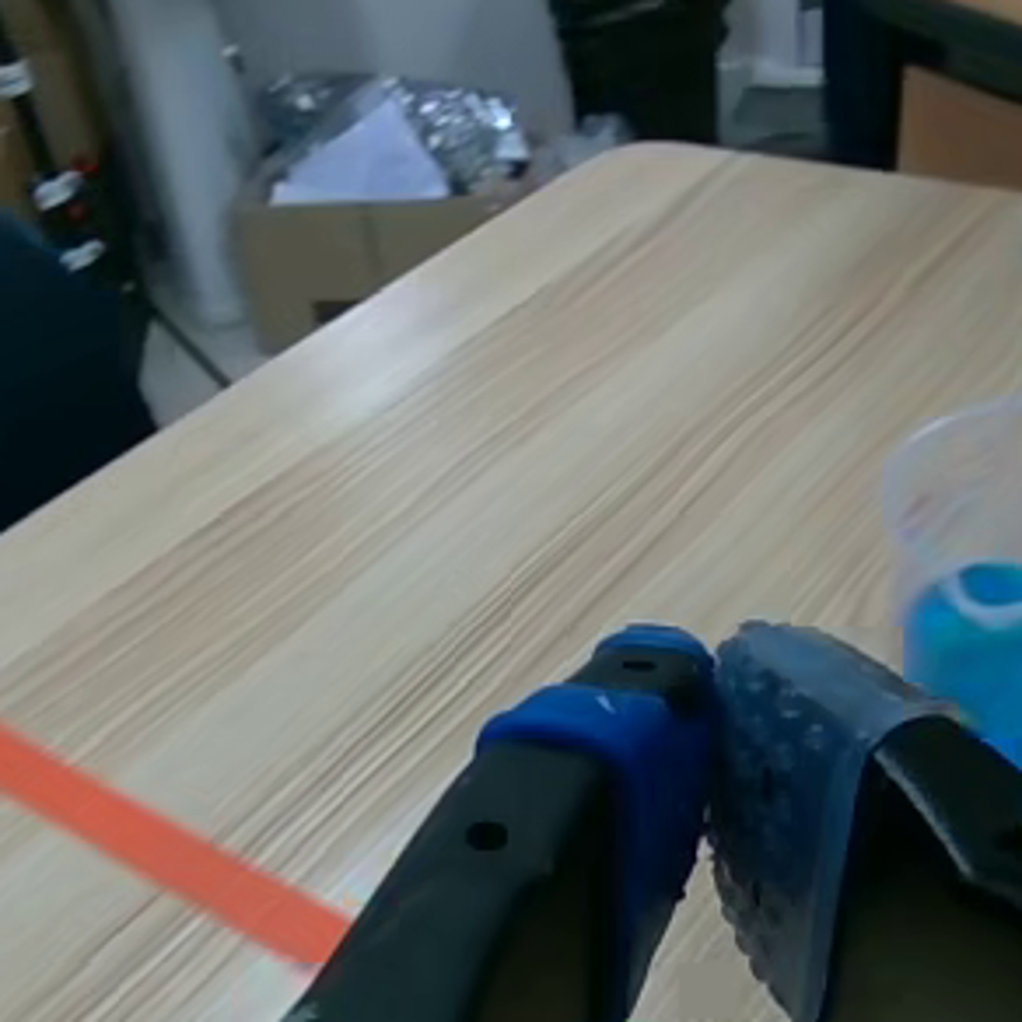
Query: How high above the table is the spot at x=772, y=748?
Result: About 20.4 centimetres.
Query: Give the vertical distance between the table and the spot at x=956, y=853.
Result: About 21.6 centimetres.
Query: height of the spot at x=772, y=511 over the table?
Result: About 0.0 centimetres.
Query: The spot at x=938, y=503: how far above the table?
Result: About 6.7 centimetres.
